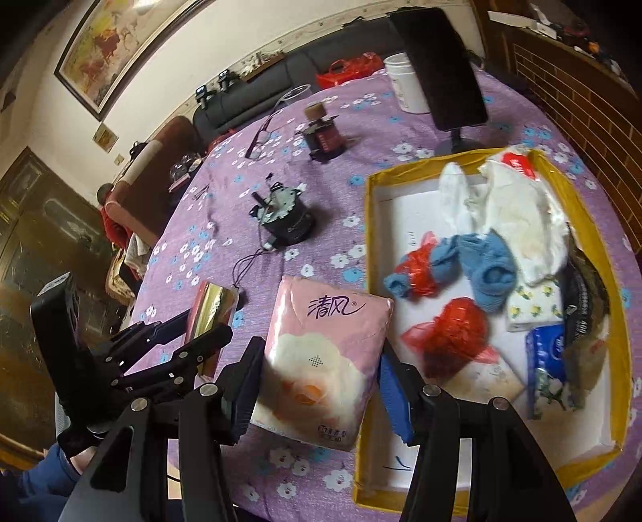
Prompt: I'd like to know which is nearer the camera: point x=510, y=196 or point x=407, y=410.
Response: Point x=407, y=410.

Prompt: is the camera less than 72 cm away from point x=300, y=93
Reply YES or NO.
Response: YES.

Prompt: distance from camera to point x=112, y=194?
Response: Roughly 103.1 cm.

Prompt: Range to point x=459, y=145?
Response: Roughly 26.5 cm.

